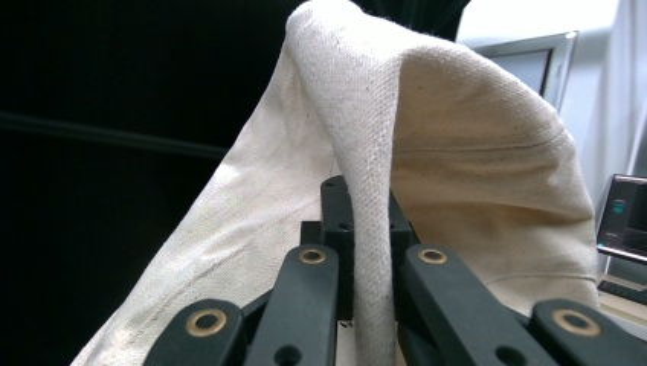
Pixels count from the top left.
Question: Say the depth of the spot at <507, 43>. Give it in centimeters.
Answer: 136.4 cm

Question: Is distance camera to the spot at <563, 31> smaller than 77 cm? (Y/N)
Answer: N

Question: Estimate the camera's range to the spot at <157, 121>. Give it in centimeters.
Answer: 103.9 cm

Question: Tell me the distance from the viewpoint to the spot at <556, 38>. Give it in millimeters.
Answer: 1249 mm

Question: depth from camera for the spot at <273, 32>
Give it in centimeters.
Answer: 118.0 cm

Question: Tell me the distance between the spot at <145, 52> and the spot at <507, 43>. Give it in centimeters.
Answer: 136.1 cm

